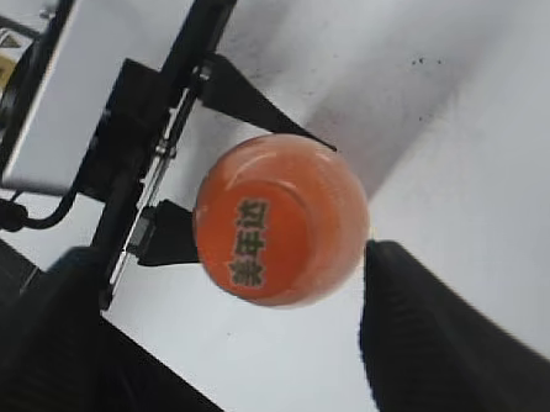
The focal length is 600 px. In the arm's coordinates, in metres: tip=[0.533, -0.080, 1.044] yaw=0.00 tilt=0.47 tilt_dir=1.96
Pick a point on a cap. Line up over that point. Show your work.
Cap: at (273, 223)
Spot straight below the gripper: (256, 264)
Offset right in the picture ≈ 0.004 m
Offset up in the picture ≈ 0.011 m
Picture right, in the arm's axes = (cos(yaw), sin(yaw)) = (cos(0.00), sin(0.00)) = (1.000, 0.000)
Picture up, in the arm's axes = (-sin(yaw), cos(yaw)) = (0.000, 1.000)
Move = offset right · picture right + offset up · picture up = 0.004 · (1.000, 0.000) + 0.011 · (0.000, 1.000) = (0.004, 0.011) m
Goal = tip + move = (0.533, -0.080) + (0.004, 0.011) = (0.537, -0.069) m
Length of the move = √(0.004² + 0.011²) = 0.012 m
Lined up already (within 0.02 m)? 0.012 < 0.02, so yes
